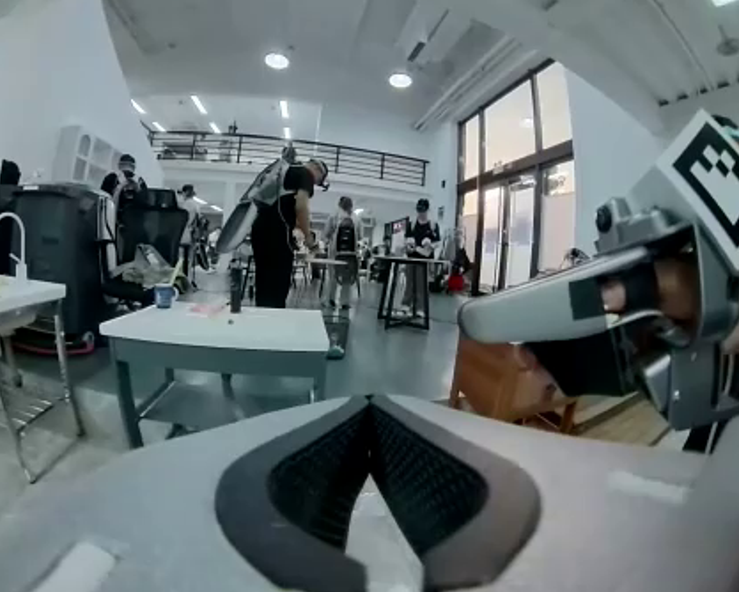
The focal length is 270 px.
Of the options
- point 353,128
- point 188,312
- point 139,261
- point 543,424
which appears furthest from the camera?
point 353,128

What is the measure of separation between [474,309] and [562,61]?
253.8cm

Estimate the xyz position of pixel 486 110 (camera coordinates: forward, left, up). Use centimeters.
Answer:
(500.4, -272.3, 424.2)

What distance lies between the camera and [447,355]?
2.158 m

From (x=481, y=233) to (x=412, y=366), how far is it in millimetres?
4554

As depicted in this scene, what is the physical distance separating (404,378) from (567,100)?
4423 mm

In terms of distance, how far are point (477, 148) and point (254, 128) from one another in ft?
21.494

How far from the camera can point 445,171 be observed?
20.470 ft

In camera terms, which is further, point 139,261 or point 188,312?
point 139,261

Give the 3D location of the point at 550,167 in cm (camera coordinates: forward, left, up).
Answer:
(366.8, -306.9, 211.2)

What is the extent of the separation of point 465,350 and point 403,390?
0.461 m

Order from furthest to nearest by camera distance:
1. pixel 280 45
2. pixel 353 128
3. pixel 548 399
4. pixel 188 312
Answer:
1. pixel 353 128
2. pixel 280 45
3. pixel 548 399
4. pixel 188 312

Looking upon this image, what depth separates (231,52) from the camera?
14.515 feet

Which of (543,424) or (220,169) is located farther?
(220,169)

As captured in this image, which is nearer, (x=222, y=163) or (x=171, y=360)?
(x=171, y=360)

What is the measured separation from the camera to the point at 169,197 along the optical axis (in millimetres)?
1747

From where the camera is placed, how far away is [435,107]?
5.560 m

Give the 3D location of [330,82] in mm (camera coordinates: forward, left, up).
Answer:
(5535, 1033, 5413)

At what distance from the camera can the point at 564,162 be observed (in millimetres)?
3379

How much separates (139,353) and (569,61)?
3002mm

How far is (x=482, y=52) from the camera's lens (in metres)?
3.881

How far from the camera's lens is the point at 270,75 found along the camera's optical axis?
5.188 m

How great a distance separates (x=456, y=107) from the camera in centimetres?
532.1
